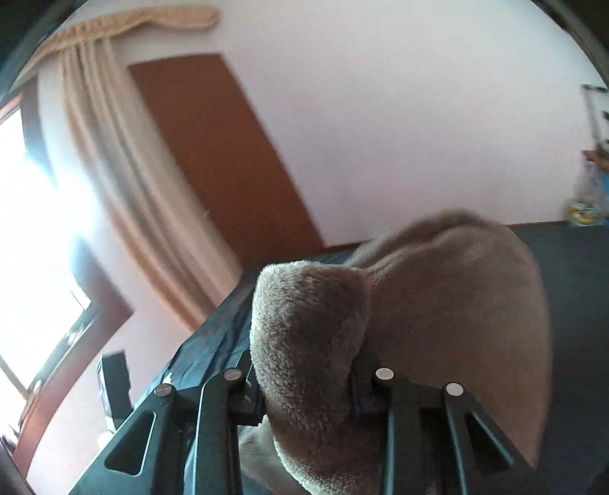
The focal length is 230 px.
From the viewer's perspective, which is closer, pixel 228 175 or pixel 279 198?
pixel 228 175

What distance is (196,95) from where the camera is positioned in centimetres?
101.9

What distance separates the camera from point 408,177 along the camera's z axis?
1327 mm

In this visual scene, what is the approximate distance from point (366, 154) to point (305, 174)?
51.7 centimetres

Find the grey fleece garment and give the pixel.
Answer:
[438, 304]

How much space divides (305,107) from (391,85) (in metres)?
0.602

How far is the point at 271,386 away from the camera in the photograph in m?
0.077

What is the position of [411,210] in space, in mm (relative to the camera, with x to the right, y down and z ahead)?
(693, -397, 1458)

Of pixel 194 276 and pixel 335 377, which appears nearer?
pixel 335 377

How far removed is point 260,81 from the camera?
128.8 cm

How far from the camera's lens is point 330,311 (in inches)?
3.36

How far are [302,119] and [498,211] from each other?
1.427m

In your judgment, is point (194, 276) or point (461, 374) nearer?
point (461, 374)

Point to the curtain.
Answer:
[114,160]

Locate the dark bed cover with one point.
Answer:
(571, 274)

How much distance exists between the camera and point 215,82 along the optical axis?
3.679ft

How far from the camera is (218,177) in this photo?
1.236 meters

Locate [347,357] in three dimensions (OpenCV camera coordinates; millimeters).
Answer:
(15, 33, 84)

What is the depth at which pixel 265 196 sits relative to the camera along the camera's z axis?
156.7 centimetres

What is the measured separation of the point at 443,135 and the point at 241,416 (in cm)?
149.2
